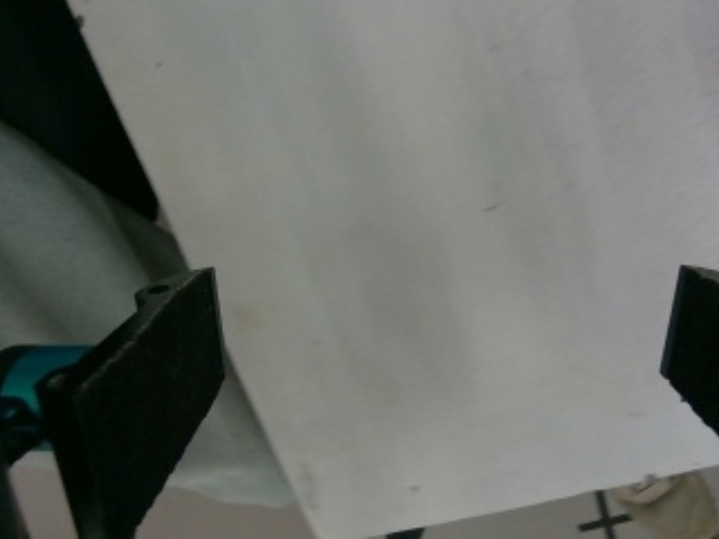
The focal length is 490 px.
So how far away from us is pixel (695,174) in this picture? Answer in cm. about 13.1cm
What's the 3D distance pixel (264,66) to pixel (437,218)? Answer in cm. about 6.7cm
Give the depth of pixel (461,95) relative to the camera. Answer in cm. about 13.7cm
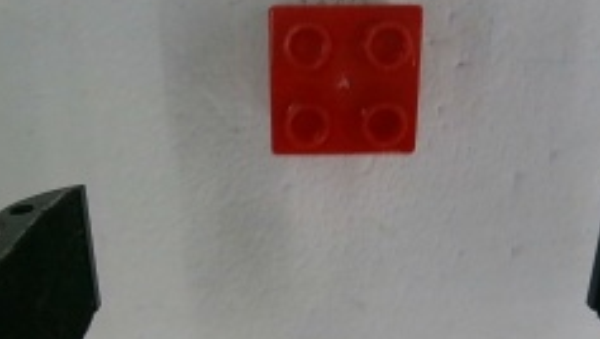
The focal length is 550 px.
So how far away from us is the red four-stud building brick located at (345,79) in this picture? Answer in cm. about 11.7cm
What's the 3D distance pixel (163,271) to pixel (191,117)? Answer in cm. about 5.1cm
Give the depth of pixel (337,56) relative to the camera. Answer in cm. about 11.7cm
